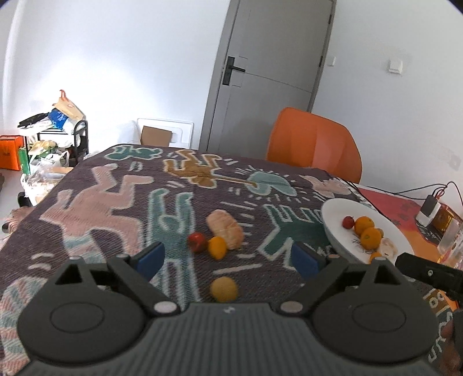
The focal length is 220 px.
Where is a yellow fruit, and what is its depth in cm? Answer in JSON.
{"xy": [223, 289], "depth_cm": 19.1}
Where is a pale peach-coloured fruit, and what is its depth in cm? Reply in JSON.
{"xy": [226, 229], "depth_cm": 27.9}
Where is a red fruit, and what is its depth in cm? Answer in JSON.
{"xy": [348, 222], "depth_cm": 35.1}
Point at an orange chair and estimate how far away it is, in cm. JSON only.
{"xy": [314, 142], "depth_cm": 85.1}
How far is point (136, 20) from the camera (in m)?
1.132
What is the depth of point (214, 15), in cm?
121.0
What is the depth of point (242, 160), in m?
0.547
